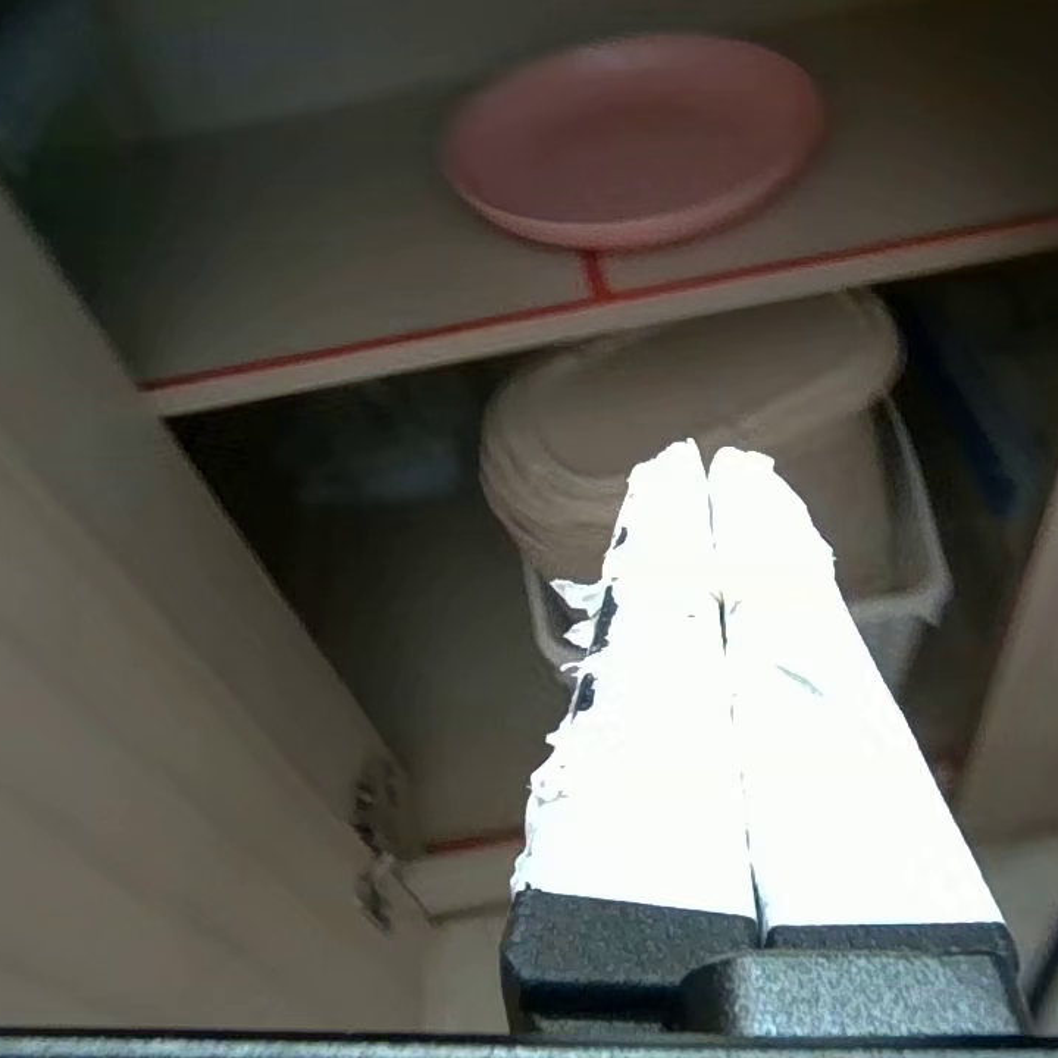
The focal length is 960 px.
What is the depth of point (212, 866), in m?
0.426
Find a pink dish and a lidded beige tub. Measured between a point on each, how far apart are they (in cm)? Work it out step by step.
Pink dish: at (635, 134), depth ≈ 52.4 cm
Lidded beige tub: at (700, 397), depth ≈ 52.8 cm
Offset in the image plane ≈ 15.0 cm
Depth offset = 52.8 − 52.4 = 0.4 cm
Distance = √(offset in the image plane² + depth offset²) = √(15.0² + 0.4²) = 15.0 cm
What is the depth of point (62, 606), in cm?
34.9
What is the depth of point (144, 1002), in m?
0.364
